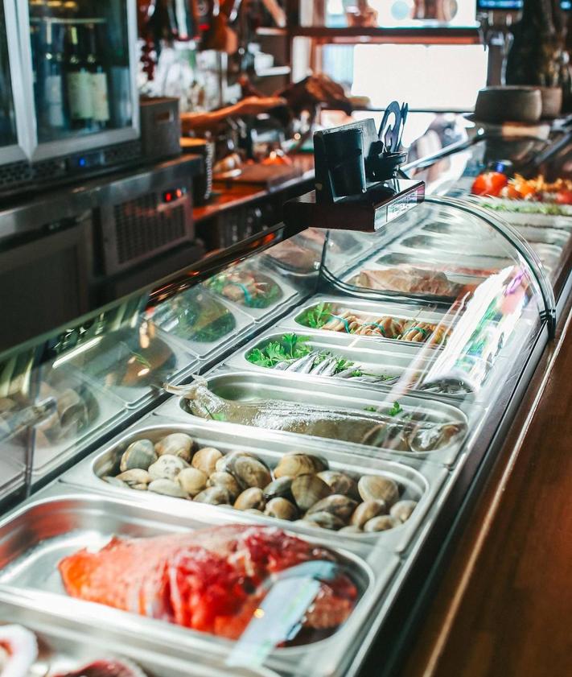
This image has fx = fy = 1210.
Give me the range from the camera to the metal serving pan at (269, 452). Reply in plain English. From the lens, the metal serving pan at (269, 452) is about 104.2 cm away.
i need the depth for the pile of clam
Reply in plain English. The pile of clam lies at roughly 99.1 cm from the camera.
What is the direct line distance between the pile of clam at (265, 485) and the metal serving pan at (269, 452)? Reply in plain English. The Euclidean distance from the pile of clam at (265, 485) to the metal serving pan at (269, 452) measures 5.6 cm.
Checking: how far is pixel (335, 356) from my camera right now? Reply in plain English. Seen from the camera, pixel (335, 356) lies at a depth of 126.2 cm.
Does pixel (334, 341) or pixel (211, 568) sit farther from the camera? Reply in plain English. Between pixel (334, 341) and pixel (211, 568), the more distant from the lens is pixel (334, 341).
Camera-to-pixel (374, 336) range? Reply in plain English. The camera's distance to pixel (374, 336) comes out to 129.8 cm.
